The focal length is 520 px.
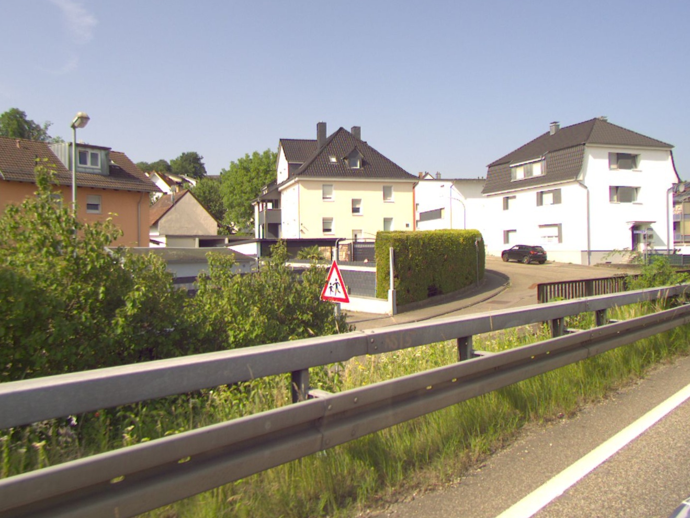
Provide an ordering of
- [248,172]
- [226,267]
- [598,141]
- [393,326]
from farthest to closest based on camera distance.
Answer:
[248,172] → [598,141] → [393,326] → [226,267]

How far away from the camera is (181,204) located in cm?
4701

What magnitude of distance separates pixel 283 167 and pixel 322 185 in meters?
9.24

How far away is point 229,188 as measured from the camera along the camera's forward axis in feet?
239

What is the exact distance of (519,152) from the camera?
178 feet

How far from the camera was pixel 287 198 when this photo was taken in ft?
156

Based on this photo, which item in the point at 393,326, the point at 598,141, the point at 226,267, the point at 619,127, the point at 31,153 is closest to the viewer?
the point at 226,267

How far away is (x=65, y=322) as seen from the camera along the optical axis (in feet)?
15.5

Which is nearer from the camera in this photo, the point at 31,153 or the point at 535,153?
the point at 31,153

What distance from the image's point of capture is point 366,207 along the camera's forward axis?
45.0m

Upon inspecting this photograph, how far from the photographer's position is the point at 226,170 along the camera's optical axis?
7589 centimetres

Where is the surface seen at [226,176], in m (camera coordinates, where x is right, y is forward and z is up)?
(-17.85, 76.39, 11.85)

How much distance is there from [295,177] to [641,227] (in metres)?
27.3

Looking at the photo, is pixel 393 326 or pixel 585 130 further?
pixel 585 130

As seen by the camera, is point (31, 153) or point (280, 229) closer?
point (31, 153)

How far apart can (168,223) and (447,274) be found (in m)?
28.8

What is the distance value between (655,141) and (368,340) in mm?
41874

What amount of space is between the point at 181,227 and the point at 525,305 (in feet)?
147

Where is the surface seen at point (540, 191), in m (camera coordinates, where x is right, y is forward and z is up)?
(17.90, 50.64, 6.04)

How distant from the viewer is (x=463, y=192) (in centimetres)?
6699

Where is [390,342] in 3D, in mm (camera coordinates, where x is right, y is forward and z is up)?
(1461, 17601, -2649)

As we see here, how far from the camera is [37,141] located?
95.6 feet

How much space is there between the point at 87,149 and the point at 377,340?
20885 millimetres
